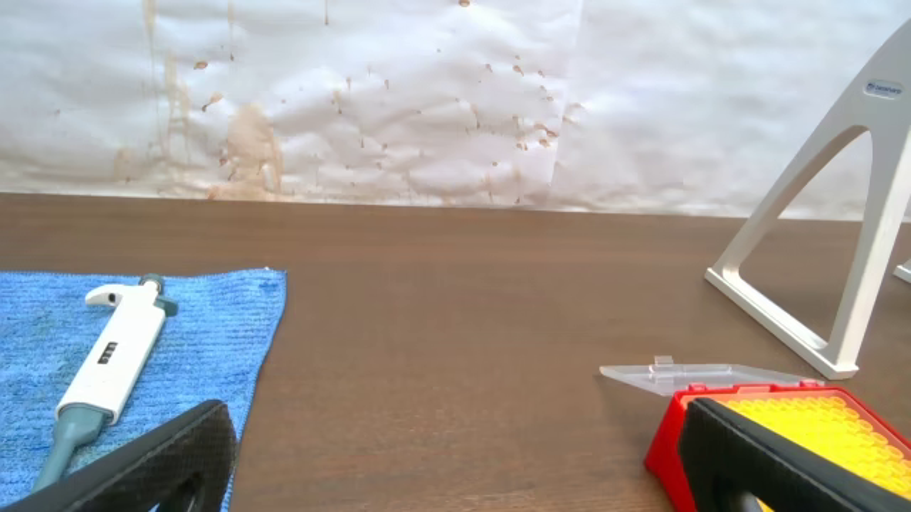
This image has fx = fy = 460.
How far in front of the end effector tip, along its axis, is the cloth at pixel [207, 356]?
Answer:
Roughly 19.1 centimetres ahead of the tips.
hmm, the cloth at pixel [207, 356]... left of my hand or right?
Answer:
Left, that's it.
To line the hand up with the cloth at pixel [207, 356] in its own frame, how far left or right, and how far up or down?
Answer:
The gripper should go 19.1 centimetres left and 14.4 centimetres down.
